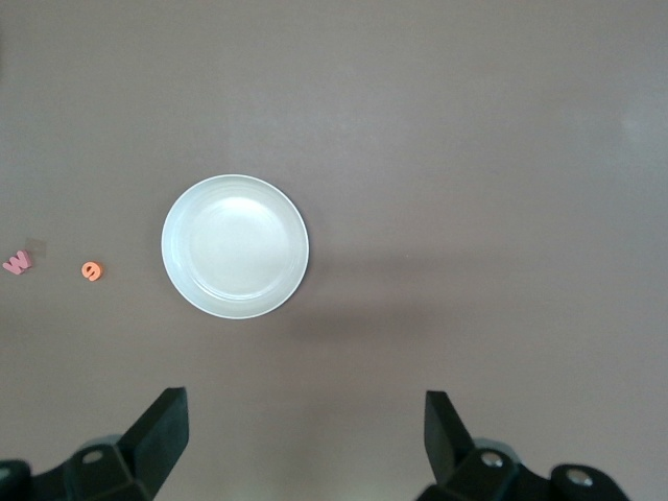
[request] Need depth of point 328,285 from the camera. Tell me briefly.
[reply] Close to 582 millimeters.
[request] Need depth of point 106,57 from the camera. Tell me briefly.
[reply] Close to 530 millimeters.
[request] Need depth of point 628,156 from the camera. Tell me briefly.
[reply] Close to 559 millimeters.
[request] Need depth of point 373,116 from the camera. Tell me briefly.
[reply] Close to 547 millimeters.
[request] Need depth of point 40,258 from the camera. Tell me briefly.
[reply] Close to 571 millimeters.
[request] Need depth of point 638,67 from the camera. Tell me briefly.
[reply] Close to 541 millimeters.
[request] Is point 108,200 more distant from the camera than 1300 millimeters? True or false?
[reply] False.
